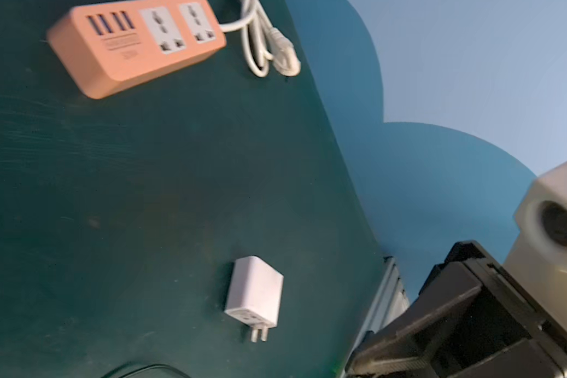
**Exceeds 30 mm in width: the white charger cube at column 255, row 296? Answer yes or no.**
Yes.

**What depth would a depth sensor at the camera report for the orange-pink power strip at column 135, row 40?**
272 mm or so.

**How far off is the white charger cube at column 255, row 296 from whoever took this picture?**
About 334 mm.

